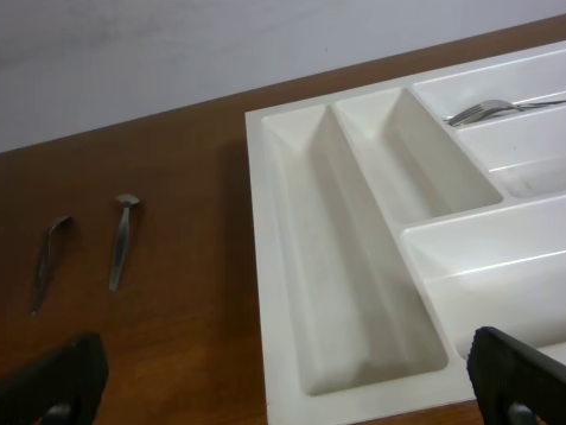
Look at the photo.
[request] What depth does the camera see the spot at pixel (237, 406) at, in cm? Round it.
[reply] 23
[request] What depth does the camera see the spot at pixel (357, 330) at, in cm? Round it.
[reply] 27
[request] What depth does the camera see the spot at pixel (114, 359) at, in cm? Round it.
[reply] 28
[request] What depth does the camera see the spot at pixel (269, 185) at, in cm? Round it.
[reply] 34
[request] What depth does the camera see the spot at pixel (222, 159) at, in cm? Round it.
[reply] 46
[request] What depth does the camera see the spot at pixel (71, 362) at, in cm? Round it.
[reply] 8
